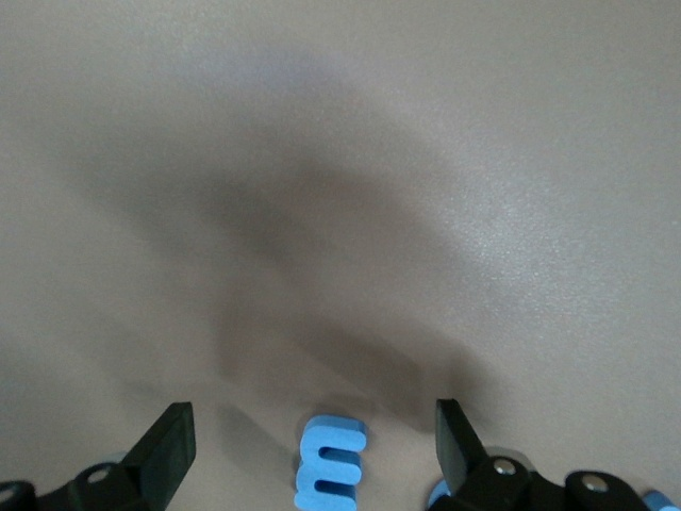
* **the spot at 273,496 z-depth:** 162mm.
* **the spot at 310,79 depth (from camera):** 139mm.
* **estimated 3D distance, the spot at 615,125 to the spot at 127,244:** 175mm.
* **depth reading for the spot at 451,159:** 139mm.
